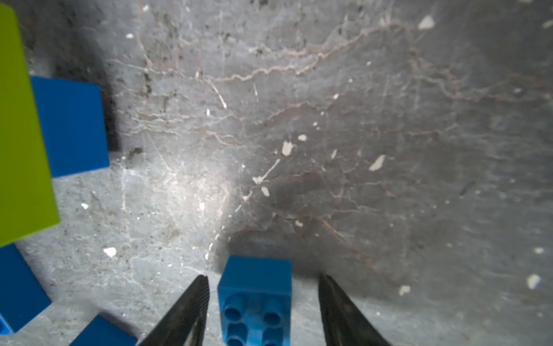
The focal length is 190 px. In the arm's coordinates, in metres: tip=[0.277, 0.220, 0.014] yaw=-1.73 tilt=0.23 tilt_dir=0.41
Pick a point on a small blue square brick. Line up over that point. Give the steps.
Small blue square brick: at (254, 299)
Spot straight below the gripper: (268, 284)
Error right in the image: about -0.005 m
Error up in the image: about 0.003 m
Image right, in the arm's axes = (cos(yaw), sin(yaw)) = (cos(-1.73), sin(-1.73)) = (-0.159, -0.987)
Image up, in the arm's axes = (-sin(yaw), cos(yaw)) = (0.987, -0.159)
Move = error right * image right + error up * image up = -0.005 * (-0.159, -0.987) + 0.003 * (0.987, -0.159) = (0.004, 0.004) m
Goal = tip + move = (0.277, 0.220) + (0.004, 0.004) = (0.281, 0.224) m
Distance to move = sqrt(0.004^2 + 0.004^2) = 0.006 m
Lined up already (within 0.02 m)? 0.006 < 0.02, so yes
